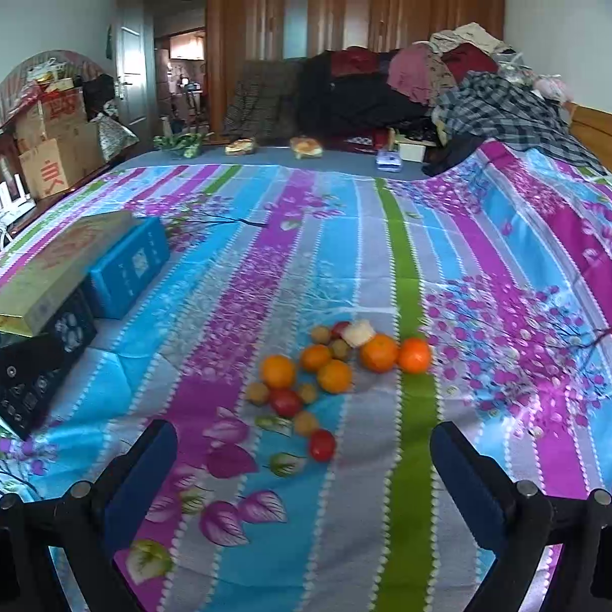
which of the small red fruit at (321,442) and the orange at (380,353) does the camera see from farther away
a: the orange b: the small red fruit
a
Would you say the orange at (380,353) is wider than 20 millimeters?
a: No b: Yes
b
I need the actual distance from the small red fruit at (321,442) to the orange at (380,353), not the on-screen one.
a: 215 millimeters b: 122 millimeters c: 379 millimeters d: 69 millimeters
b
